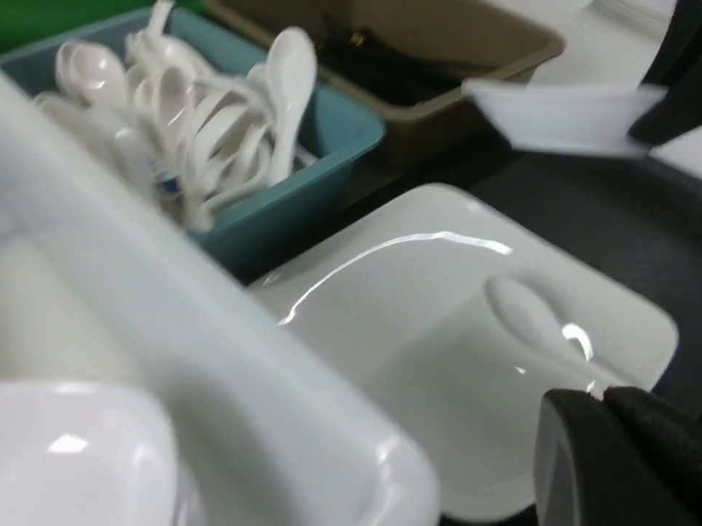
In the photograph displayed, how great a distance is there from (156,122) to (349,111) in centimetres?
14.8

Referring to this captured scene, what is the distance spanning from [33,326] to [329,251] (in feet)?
0.724

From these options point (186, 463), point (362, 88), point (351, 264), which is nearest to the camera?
point (186, 463)

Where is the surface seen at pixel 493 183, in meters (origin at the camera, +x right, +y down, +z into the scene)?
(0.132, -0.074, 0.618)

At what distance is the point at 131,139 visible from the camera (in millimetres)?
476

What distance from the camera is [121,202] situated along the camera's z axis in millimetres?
352

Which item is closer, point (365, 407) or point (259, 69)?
point (365, 407)

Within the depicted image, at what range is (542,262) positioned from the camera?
0.512 m

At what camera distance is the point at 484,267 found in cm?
51.4

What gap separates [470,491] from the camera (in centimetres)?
38.5

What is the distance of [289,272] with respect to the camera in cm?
49.2

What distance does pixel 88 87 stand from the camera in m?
0.522

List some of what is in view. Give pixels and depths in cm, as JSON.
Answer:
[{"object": "dish", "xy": [558, 117], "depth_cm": 34.0}]

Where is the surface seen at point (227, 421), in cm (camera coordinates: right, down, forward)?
(-6.7, 8.5, 35.4)

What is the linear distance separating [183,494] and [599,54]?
71.8 centimetres

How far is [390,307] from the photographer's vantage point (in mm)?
482

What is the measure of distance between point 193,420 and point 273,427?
0.377 ft

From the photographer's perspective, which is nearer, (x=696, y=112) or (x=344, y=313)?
(x=696, y=112)
